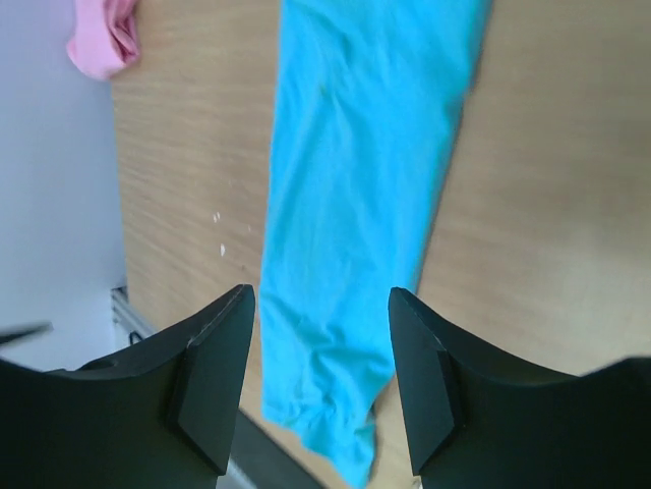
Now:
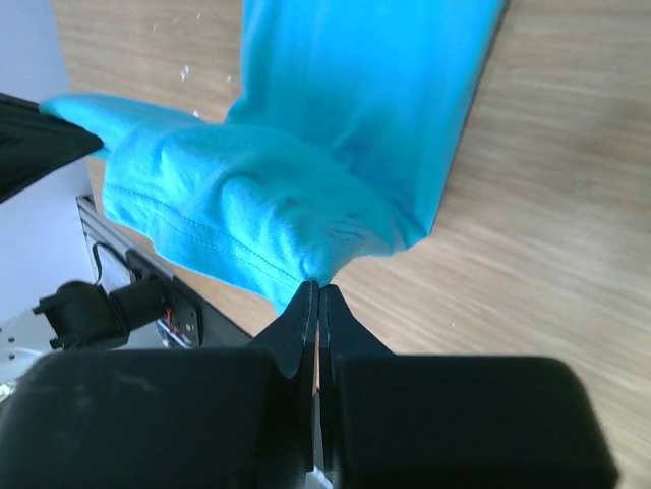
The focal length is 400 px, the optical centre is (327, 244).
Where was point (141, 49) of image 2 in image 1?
[185, 194]
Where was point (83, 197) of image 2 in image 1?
[117, 288]
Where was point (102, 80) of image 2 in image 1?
[149, 207]
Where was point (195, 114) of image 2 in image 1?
[222, 248]
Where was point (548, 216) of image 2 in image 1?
hidden
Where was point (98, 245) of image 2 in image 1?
[125, 331]
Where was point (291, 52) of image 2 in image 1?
[292, 223]
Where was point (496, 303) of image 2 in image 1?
hidden
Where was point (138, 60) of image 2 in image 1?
[181, 200]
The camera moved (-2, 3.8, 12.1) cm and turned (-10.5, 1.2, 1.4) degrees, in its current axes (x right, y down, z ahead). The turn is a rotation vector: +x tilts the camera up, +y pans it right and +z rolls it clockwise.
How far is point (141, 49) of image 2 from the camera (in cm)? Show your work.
Same point in image 1: (185, 194)
Lens distortion: small
With the camera's turn undone = (185, 194) rotated by (10.5, -1.2, -1.4) degrees = (167, 120)
Parallax in y = 120 - 49 = 71 px
Pixels from centre = 120 - 244 = -124 px
Depth = (focal length * move down - pixels from centre * move ahead) / parallax = (400 * 3.8 - (-124) * 12.1) / 71 = (1520 - (-1500.4)) / 71 = 3020.4 / 71 = 42.5 cm
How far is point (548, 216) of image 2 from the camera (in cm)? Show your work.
Same point in image 1: hidden, so can't triangulate
Estimated depth: about 19.9 cm
